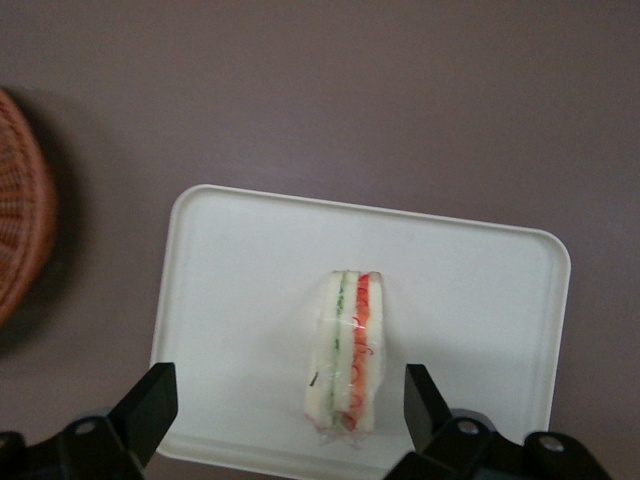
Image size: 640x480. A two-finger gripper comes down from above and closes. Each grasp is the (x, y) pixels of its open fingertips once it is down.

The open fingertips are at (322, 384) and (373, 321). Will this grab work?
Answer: No

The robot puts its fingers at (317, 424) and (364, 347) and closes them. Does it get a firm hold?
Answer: No

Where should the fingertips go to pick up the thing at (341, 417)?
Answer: [[302, 346], [393, 359]]

